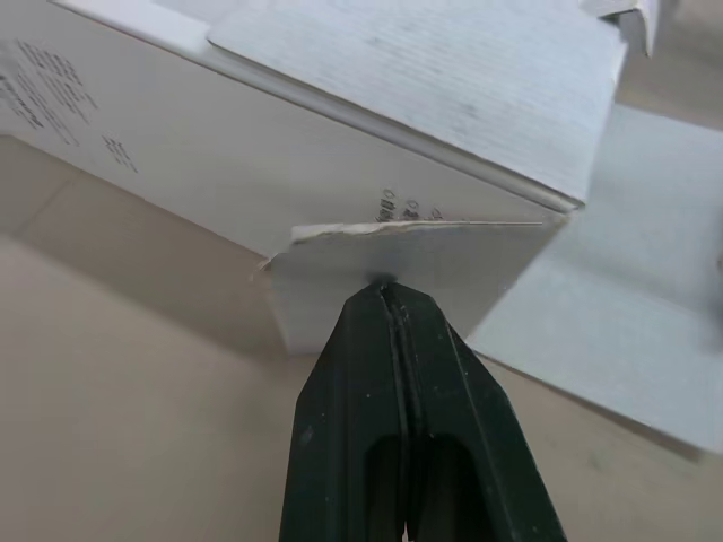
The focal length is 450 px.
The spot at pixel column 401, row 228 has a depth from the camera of 3 inches.
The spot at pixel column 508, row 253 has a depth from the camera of 4 inches.
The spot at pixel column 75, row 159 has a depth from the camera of 7 inches.
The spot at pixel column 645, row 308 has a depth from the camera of 6 inches.
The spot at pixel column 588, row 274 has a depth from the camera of 6 inches.
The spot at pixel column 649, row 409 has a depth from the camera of 6 inches.
